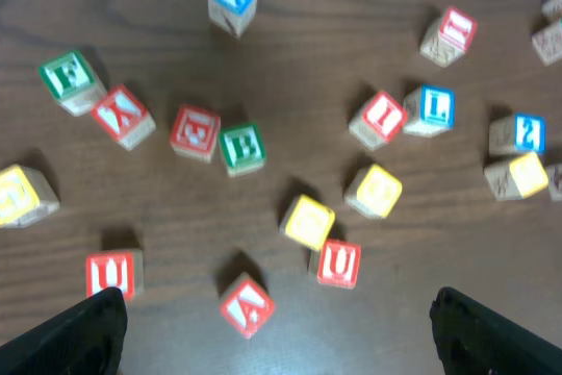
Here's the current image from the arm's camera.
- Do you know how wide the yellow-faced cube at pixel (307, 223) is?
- Around 3.4 cm.
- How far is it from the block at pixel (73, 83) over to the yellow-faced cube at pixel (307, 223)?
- Around 19.4 cm.
